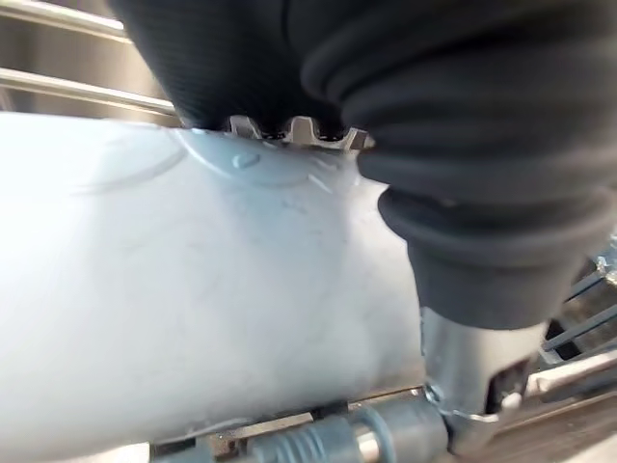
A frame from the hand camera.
- Taking depth into account, what's the distance between the point at column 356, row 422 and the point at column 279, row 205? Reply in plain English.
- roughly 6.7 cm
- Give me the range from the camera to the point at column 372, row 214. Reply in plain English.
- It's roughly 10.3 cm from the lens.
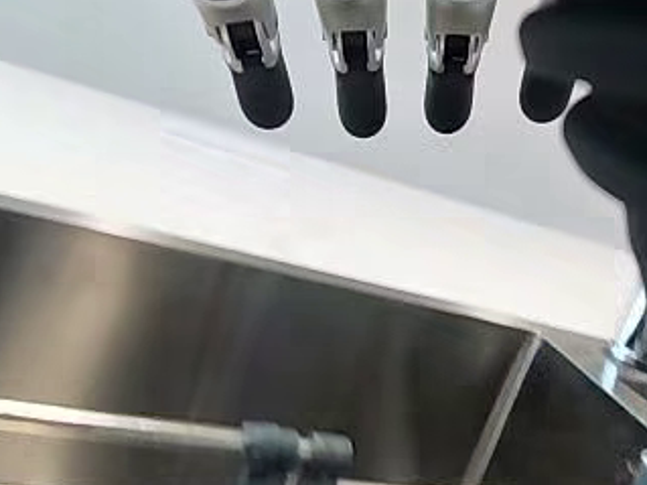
- Taking depth into account, what's the distance between the point at column 153, row 441 and the point at column 244, row 61? Reply in plain English.
- roughly 12.7 cm
- Give me the range from the camera to the point at column 153, row 441. Reply in plain English.
- It's roughly 21.8 cm from the lens.
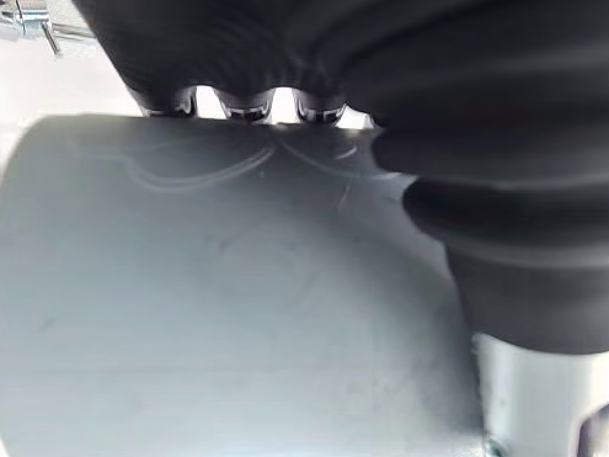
- Taking depth into account, what's the distance between the point at column 212, row 360 and the point at column 268, row 175? Reply in plain English.
- roughly 4.4 cm
- Give me the range from the camera to the point at column 270, row 97. Reply in plain English.
- It's roughly 9.9 cm from the lens.
